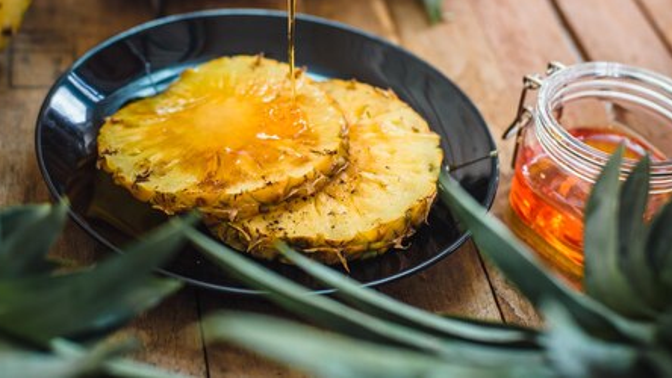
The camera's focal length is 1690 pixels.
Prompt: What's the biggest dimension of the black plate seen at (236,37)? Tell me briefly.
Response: The longest visible dimension of the black plate seen at (236,37) is 0.211 m.

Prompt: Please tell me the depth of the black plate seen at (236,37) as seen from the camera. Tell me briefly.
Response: The range from the camera to the black plate seen at (236,37) is 0.837 m.

